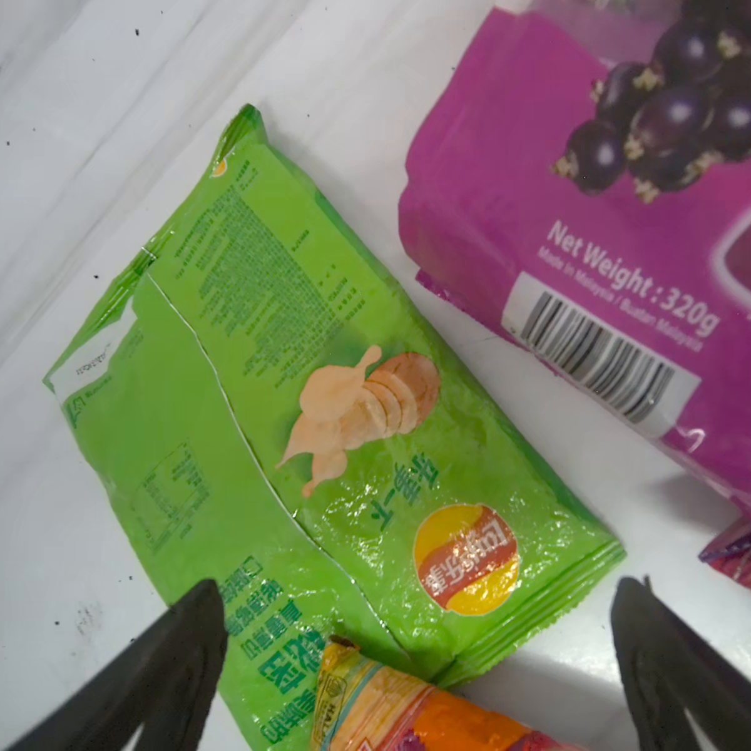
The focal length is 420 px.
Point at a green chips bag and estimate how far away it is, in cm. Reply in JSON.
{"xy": [314, 467], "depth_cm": 15.9}
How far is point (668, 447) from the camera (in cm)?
10.3
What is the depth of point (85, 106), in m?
0.23
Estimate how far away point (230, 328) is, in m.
0.18
